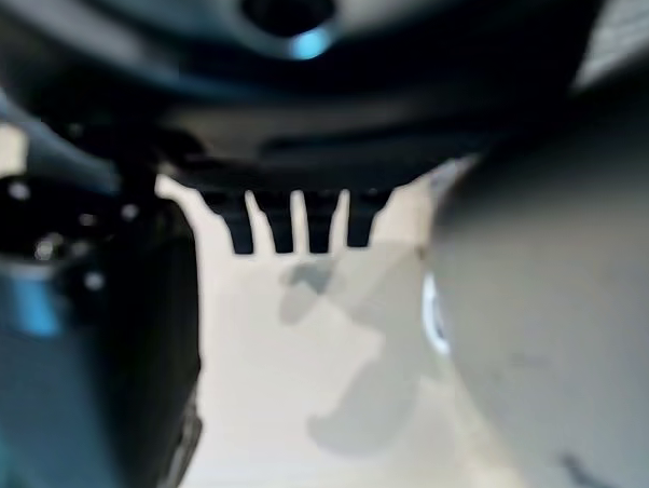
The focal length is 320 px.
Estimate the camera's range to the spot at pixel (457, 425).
21.1 cm
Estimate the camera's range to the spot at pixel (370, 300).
23.3 cm
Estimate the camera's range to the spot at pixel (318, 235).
15.3 cm
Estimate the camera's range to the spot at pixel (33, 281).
4.8 cm
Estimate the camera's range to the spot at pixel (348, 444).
22.2 cm
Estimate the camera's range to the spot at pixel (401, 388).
21.8 cm
